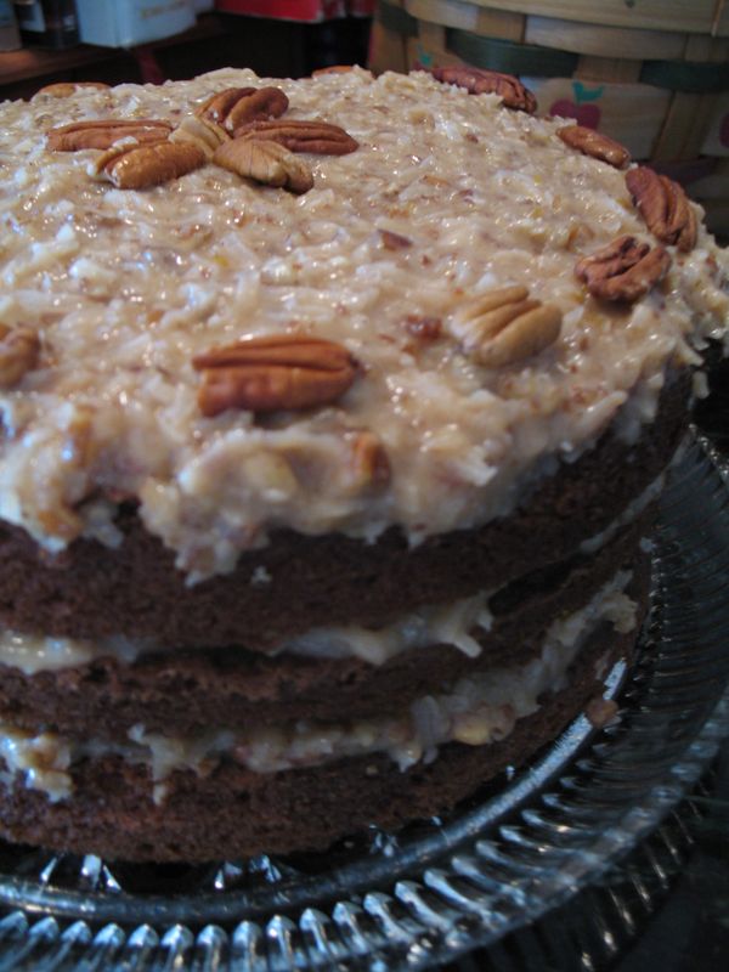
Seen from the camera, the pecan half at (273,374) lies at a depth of twenty-nine centimetres.
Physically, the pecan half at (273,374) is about three centimetres in length.
